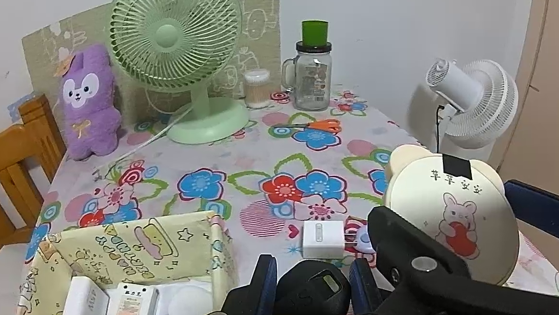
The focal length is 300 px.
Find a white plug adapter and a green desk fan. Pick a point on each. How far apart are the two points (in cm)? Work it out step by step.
White plug adapter: at (322, 239), depth ≈ 31.4 cm
Green desk fan: at (177, 44), depth ≈ 35.2 cm
Offset in the image plane ≈ 32.7 cm
Depth offset = 35.2 - 31.4 = 3.8 cm
Total distance = sqrt(offset in the image plane^2 + depth offset^2) = sqrt(32.7^2 + 3.8^2) = 32.9 cm
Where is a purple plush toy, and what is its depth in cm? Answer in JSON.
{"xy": [88, 102], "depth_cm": 42.4}
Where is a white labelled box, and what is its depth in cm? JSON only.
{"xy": [132, 308], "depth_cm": 23.1}
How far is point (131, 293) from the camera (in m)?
0.244
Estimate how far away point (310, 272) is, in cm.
11.0
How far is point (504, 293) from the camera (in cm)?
5.6
